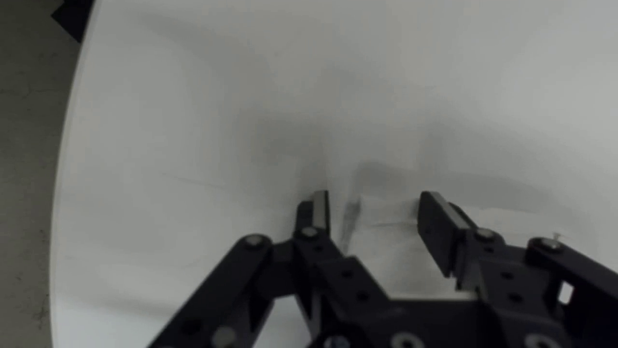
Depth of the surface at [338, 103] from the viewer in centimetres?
Roughly 15.9 cm
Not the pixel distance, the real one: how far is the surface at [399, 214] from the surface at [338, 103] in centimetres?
Roughly 6.5 cm
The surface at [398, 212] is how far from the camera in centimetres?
Roughly 18.0 cm
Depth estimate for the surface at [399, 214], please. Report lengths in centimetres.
Roughly 18.0 cm
